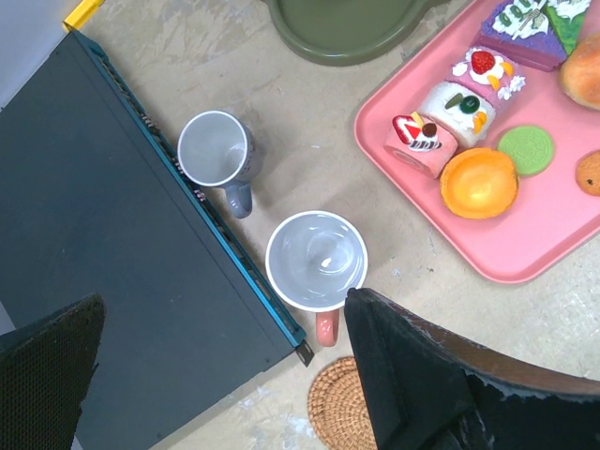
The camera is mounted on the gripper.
Prompt: If someone said the camera shows the orange round at (479,182) on the gripper's right, would you agree or disagree?
Response: Agree

Prompt: Seen from the camera, to align the gripper with the orange round at (479,182), should I move the gripper right or left?
Response: Right

